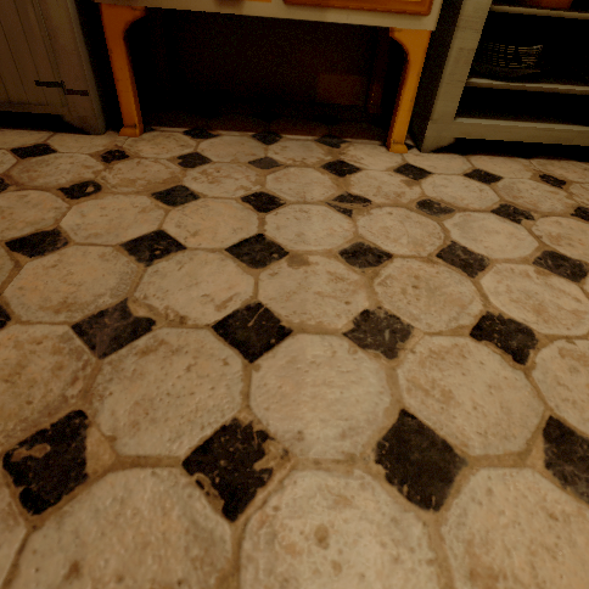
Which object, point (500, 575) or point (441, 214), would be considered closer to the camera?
point (500, 575)

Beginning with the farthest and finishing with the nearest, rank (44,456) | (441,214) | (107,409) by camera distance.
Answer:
(441,214) → (107,409) → (44,456)

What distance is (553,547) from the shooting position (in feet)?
1.83

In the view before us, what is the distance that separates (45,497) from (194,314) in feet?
1.31

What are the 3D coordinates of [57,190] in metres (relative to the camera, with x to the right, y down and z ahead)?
(-0.73, -0.32, 1.20)

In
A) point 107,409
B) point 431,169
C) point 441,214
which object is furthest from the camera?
point 431,169

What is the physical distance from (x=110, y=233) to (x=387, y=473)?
0.90 m

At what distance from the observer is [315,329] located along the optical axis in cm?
84

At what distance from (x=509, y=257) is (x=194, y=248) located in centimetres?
87

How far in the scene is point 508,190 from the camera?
1422 millimetres

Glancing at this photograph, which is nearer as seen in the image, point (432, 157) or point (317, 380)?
point (317, 380)

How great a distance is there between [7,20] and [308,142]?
110cm

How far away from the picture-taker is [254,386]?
0.72 meters

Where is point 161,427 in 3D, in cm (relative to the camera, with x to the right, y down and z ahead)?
(-22, 22, 65)

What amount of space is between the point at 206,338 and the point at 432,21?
1.34m

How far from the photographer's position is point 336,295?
93 cm

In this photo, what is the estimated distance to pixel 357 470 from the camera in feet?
2.03

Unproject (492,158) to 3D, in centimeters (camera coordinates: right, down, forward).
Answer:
(85, -58, 165)

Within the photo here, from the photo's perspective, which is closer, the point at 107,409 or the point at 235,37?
the point at 107,409

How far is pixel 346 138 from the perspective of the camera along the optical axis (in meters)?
1.71

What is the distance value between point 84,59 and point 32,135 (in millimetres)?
366

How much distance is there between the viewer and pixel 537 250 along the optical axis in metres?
1.13

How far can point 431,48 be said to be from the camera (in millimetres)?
1550
